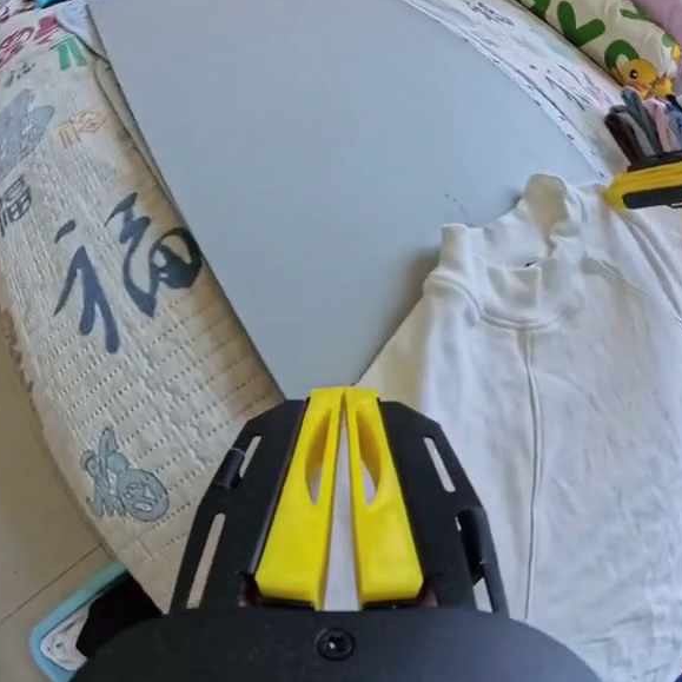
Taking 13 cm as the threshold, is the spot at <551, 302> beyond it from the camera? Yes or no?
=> Yes.
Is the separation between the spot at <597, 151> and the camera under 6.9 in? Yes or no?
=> No.
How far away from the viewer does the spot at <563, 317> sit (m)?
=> Approx. 0.221 m.
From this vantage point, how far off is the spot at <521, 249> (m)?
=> Approx. 0.226 m.
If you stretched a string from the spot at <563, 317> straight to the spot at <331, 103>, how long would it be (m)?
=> Approx. 0.257 m.
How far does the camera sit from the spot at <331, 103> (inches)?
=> Approx. 9.7 in.
